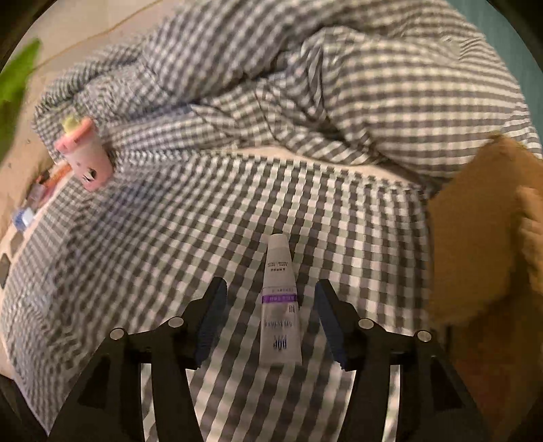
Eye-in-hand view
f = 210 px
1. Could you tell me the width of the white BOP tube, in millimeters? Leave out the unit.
30
